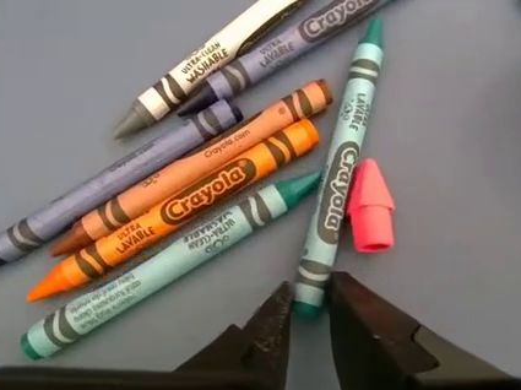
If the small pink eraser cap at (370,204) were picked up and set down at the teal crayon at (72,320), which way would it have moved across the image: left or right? left
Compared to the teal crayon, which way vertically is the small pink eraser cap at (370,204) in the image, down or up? up
